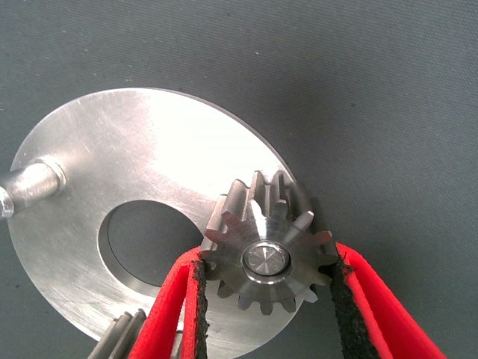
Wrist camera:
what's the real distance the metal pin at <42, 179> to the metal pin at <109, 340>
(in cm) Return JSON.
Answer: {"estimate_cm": 8}
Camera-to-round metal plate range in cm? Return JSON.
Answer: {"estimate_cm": 11}
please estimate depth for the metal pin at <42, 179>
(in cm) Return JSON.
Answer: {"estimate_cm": 11}
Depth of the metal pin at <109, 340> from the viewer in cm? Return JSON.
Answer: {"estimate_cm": 13}
